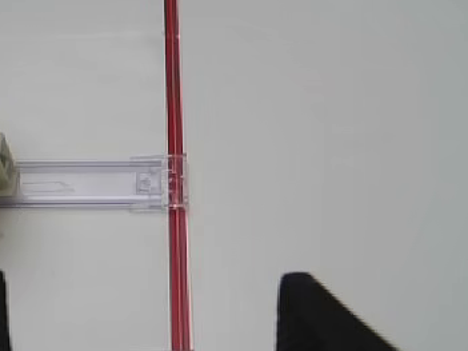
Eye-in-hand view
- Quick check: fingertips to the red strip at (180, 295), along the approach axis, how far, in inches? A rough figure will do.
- 8 inches
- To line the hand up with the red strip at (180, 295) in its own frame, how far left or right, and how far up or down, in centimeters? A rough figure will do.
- right by 2 centimeters; down by 14 centimeters
